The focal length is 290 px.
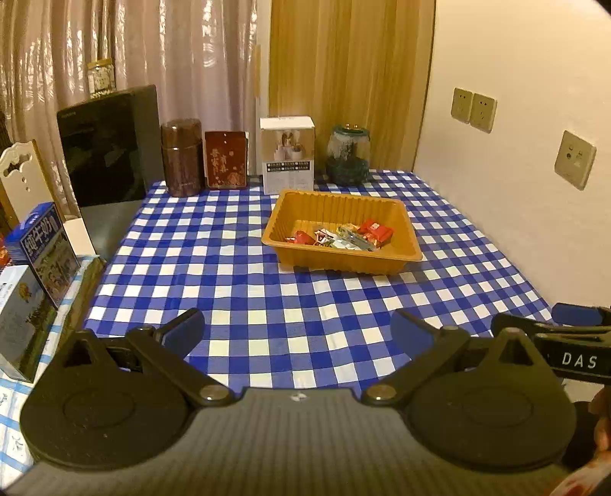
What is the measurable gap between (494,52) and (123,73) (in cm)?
170.9

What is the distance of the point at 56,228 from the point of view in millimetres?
693

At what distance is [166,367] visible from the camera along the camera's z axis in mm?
67

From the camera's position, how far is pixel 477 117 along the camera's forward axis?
58.7 cm

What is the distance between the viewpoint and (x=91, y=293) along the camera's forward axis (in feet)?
2.71

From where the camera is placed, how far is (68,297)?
0.71 metres

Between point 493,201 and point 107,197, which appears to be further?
point 107,197

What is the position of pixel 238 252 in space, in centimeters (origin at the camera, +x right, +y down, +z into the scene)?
(-11.7, 2.1, 54.2)

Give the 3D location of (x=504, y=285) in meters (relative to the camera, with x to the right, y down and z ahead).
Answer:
(0.428, 0.093, 0.475)

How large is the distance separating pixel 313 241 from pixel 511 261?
0.48m

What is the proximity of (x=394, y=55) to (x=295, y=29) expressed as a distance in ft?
1.00

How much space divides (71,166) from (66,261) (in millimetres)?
337

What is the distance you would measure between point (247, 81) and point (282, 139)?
97.5 centimetres

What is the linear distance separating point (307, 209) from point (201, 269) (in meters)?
0.27

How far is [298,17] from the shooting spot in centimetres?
59.2

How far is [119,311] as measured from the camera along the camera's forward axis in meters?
0.39

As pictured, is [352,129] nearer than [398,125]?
Yes

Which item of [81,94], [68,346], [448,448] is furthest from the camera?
[81,94]

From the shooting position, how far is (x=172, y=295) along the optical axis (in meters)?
0.43

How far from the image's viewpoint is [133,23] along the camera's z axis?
40.46 inches

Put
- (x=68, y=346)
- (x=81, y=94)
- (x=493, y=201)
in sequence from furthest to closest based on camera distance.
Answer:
(x=81, y=94)
(x=493, y=201)
(x=68, y=346)

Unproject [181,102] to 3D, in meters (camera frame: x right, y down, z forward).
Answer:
(-0.671, -0.799, 1.398)

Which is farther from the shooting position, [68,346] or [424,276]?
[424,276]
